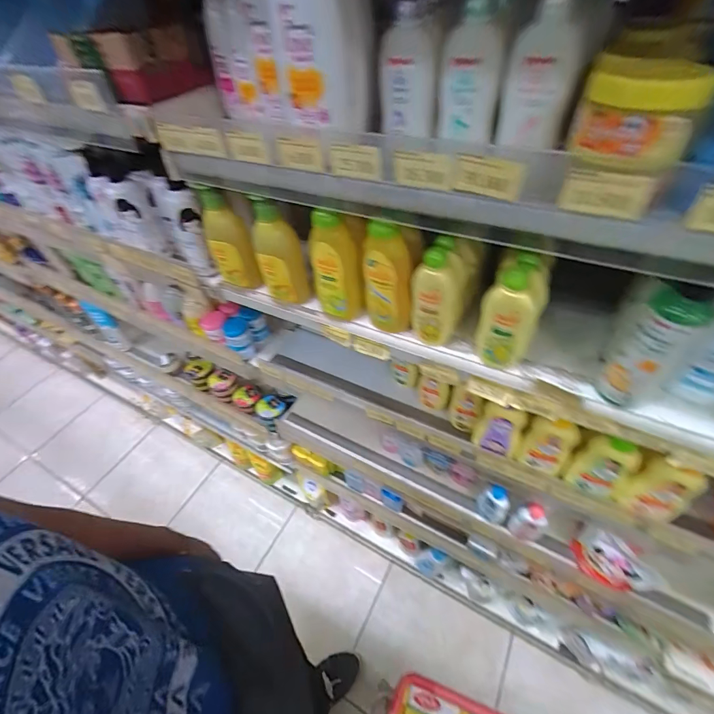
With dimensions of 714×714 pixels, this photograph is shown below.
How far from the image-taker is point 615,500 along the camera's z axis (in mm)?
492

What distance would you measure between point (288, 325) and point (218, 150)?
17.31 inches

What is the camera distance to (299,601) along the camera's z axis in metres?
1.263

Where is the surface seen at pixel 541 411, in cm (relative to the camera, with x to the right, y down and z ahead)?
(21.6, 6.4, 42.7)

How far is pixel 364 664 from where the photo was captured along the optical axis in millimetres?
1116

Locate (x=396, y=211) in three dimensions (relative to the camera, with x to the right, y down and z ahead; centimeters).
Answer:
(3.9, -14.4, 36.0)

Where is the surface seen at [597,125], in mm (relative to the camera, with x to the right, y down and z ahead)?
(163, -157, 245)

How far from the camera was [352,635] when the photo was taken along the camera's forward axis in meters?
1.179

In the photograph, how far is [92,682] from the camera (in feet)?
0.771

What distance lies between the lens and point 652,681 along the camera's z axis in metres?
0.878

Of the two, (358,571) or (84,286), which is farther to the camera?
(358,571)

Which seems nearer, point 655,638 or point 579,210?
point 579,210

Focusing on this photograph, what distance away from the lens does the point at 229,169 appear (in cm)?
43.5

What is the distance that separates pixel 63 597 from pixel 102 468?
1840 mm

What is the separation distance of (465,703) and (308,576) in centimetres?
96.2

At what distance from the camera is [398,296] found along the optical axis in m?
0.455

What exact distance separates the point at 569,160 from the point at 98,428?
2.151 m

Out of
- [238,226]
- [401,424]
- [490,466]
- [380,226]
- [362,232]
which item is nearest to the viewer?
[380,226]

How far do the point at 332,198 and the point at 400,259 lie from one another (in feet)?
0.318

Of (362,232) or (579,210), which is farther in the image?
(362,232)

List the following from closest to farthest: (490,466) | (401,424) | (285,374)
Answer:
1. (490,466)
2. (401,424)
3. (285,374)

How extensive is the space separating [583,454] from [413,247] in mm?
361

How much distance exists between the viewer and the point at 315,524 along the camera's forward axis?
139.2cm
